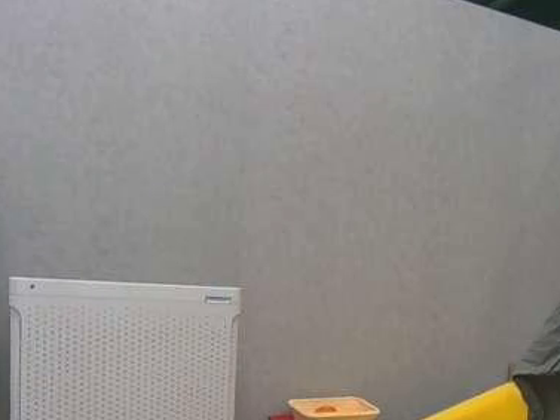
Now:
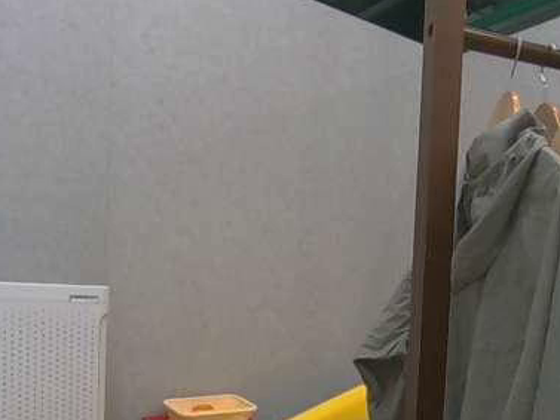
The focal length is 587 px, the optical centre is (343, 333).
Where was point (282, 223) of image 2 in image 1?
[408, 223]
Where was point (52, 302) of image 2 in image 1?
[190, 302]
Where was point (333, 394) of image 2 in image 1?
[460, 399]
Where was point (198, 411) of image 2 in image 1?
[321, 413]
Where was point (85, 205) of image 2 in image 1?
[219, 209]
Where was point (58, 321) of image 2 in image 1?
[195, 321]
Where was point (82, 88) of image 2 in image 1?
[219, 96]
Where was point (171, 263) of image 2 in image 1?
[298, 265]
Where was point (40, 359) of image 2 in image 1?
[178, 358]
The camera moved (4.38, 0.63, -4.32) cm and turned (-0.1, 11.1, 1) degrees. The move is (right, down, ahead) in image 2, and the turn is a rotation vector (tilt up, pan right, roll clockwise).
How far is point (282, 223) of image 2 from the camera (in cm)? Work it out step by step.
Same point in image 1: (408, 223)
Lens distortion: small
Corrected for the turn = (408, 223) rotated by (0.1, -11.1, -1) degrees = (292, 222)
Parallax in x = 292 - 282 = 10 px
Pixels from centre = 292 - 343 = -51 px
Depth = (focal length · move right - pixels from centre · move ahead) / parallax = (587 · 4.38 - (-51) · (-4.32)) / 10 = (2571.06 - 220.32) / 10 = 2350.74 / 10 = 235.1 cm
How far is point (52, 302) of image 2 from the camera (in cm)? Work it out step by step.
Same point in image 1: (190, 302)
Lens distortion: small
Corrected for the turn = (190, 302) rotated by (0.1, -11.1, -1) degrees = (60, 303)
Parallax in x = 60 - 52 = 8 px, too small to triangulate
Estimated depth ≈ 149.2 cm
